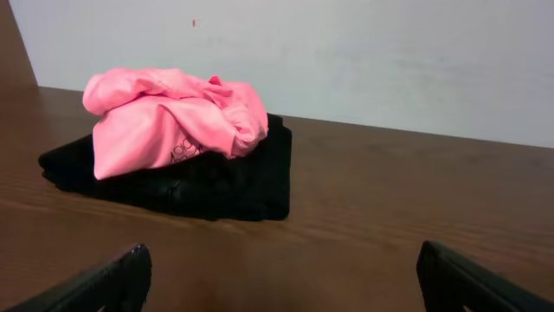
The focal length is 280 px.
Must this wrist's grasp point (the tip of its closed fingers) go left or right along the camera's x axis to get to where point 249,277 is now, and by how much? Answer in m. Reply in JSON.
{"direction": "left", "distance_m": 0.028}

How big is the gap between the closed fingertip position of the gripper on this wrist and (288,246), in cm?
22.9

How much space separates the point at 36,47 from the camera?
0.577 meters

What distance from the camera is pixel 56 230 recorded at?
29.6cm

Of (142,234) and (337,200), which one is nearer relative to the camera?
(142,234)

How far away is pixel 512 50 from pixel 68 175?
758 millimetres

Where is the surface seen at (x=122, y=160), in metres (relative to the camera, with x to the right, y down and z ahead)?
(-0.157, 0.004, 0.280)

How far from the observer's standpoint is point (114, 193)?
0.329 meters

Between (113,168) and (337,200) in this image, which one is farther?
(337,200)

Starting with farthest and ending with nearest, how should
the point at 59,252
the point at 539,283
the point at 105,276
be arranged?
the point at 539,283
the point at 59,252
the point at 105,276

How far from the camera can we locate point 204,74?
58.8 cm

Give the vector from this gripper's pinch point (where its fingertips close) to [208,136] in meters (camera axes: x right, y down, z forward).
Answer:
(-0.073, -0.054, 0.195)

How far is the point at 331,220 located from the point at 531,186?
1.279ft

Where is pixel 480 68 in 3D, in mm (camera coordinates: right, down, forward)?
(400, -174, 553)

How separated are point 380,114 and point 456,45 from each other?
0.617ft

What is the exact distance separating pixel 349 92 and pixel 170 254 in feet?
1.522

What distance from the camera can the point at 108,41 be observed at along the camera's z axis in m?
0.563

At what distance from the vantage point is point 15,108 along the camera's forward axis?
0.517 metres

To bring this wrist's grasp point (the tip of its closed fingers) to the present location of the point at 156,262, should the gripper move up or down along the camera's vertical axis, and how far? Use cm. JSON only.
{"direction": "down", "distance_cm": 7.1}

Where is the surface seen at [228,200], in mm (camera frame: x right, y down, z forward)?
(-58, 51, 323)

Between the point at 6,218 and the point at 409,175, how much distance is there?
1.775ft

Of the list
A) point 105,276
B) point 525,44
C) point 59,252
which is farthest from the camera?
point 525,44

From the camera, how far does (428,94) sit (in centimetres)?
58.6

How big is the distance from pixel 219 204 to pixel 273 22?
14.82 inches

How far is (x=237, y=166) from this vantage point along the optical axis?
0.349 m

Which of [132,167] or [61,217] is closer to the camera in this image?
[132,167]

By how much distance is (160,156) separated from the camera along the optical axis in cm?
29.7
